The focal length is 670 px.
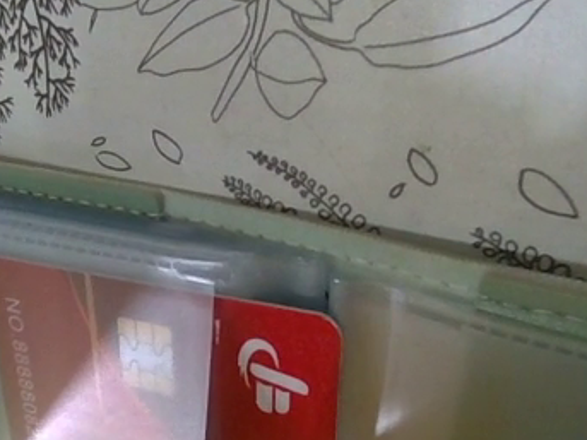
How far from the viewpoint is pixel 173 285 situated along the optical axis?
86 millimetres

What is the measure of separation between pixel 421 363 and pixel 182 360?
32mm

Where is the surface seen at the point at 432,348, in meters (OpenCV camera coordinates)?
(0.016, 0.015, 0.077)

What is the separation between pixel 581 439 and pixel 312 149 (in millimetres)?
44

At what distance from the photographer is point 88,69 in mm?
93

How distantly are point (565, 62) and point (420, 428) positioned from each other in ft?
0.143

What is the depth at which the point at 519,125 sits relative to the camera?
0.235 feet

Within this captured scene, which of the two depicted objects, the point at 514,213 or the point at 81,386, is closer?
the point at 514,213

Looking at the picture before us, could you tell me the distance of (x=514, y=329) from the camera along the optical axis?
0.072 m

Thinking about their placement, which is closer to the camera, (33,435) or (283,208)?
(283,208)

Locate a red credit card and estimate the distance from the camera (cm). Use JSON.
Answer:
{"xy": [269, 386], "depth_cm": 8.5}

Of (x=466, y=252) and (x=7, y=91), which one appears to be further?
(x=7, y=91)

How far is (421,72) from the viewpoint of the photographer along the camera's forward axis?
74 millimetres

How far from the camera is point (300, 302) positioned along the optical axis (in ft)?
0.269

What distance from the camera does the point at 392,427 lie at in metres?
0.082

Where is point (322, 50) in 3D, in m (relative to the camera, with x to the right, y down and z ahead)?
(0.003, -0.019, 0.078)

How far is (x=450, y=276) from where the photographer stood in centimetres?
7.4

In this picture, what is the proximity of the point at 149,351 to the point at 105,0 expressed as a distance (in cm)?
4.7
